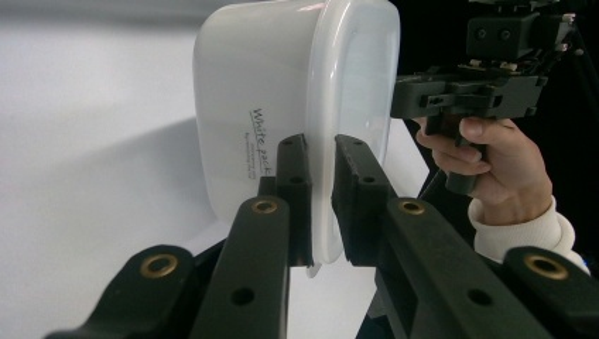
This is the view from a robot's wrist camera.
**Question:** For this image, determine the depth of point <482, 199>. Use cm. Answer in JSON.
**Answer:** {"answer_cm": 29.4}

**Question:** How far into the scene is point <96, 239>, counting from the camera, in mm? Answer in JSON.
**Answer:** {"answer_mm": 137}

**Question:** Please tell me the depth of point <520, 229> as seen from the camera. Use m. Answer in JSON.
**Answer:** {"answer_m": 0.293}

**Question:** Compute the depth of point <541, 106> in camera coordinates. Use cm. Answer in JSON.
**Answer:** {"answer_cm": 100.1}

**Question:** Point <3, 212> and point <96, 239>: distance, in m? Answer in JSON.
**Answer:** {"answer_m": 0.034}

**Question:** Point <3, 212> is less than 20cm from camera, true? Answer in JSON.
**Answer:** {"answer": true}

